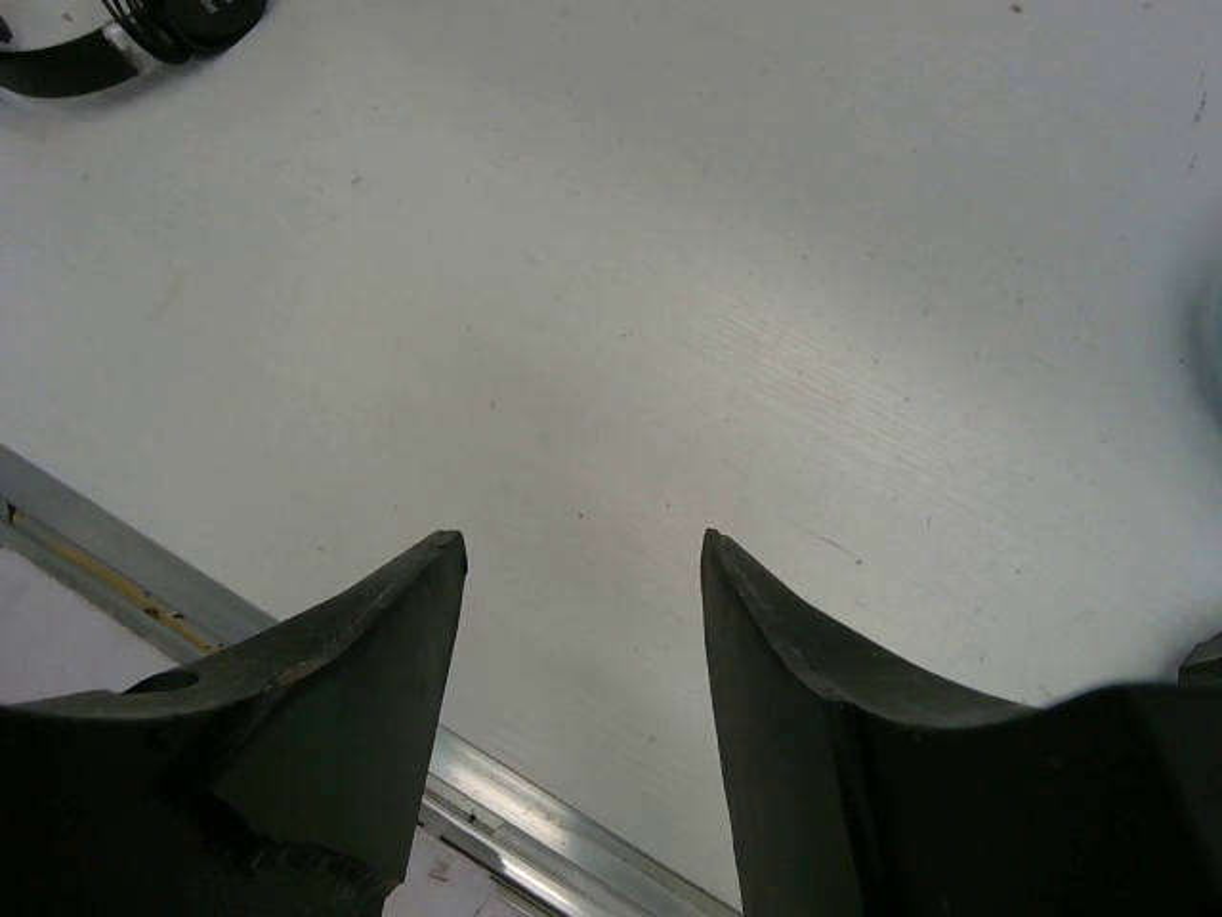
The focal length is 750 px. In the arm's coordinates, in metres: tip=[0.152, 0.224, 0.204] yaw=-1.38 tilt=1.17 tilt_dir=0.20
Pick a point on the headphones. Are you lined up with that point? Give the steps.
Headphones: pixel (163, 29)
Where the gripper would land if lowered vertically: (606, 627)
Error right in the picture: about -0.229 m
Error up in the picture: about 0.297 m
Picture right, in the arm's axes = (cos(yaw), sin(yaw)) = (cos(-1.38), sin(-1.38)) = (0.190, -0.982)
Picture up, in the arm's axes = (-sin(yaw), cos(yaw)) = (0.982, 0.190)
Move = error right * picture right + error up * picture up = -0.229 * (0.190, -0.982) + 0.297 * (0.982, 0.190) = (0.248, 0.281) m
Target = tip + move = (0.152, 0.224) + (0.248, 0.281) = (0.400, 0.505) m
Distance to move = sqrt(0.248^2 + 0.281^2) = 0.375 m
Lined up (within 0.02 m)? 0.375 >= 0.02, so no
